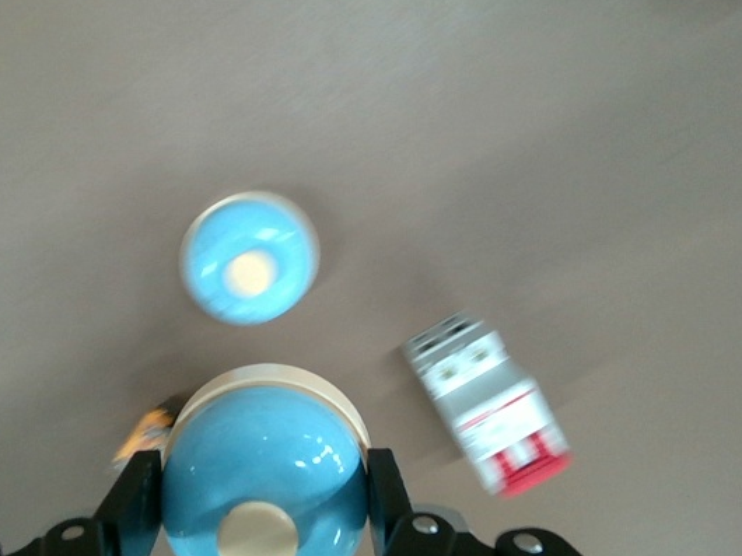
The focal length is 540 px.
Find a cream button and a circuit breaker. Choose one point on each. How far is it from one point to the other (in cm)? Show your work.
Cream button: pixel (258, 542), depth ≈ 12.7 cm
Circuit breaker: pixel (490, 405), depth ≈ 23.8 cm
Difference in the image plane ≈ 9.4 cm
Depth difference = 23.8 − 12.7 = 11.1 cm
Total distance = √(difference in the image plane² + depth difference²) = √(9.4² + 11.1²) = 14.5 cm
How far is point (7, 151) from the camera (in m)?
0.26
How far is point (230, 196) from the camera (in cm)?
27.0
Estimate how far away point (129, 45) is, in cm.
25.1
